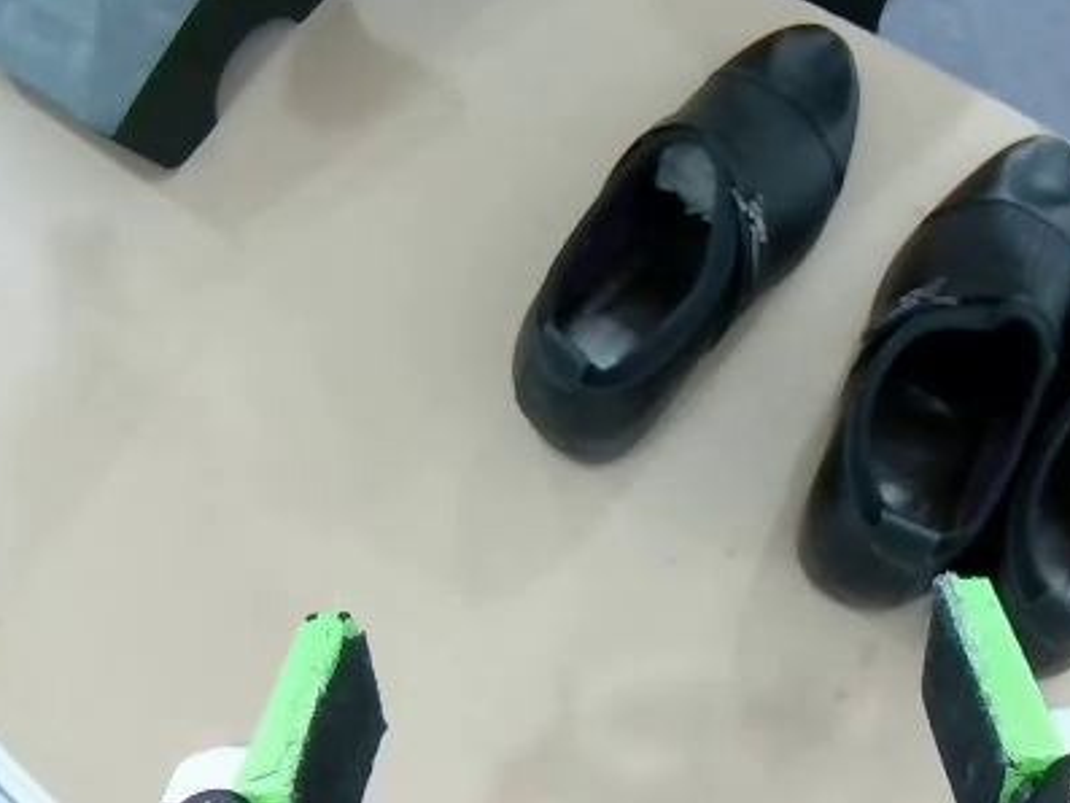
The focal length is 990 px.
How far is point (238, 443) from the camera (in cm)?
46.3
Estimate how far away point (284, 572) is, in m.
0.443
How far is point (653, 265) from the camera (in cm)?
43.3
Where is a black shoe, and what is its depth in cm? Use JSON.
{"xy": [720, 198], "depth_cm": 40.5}
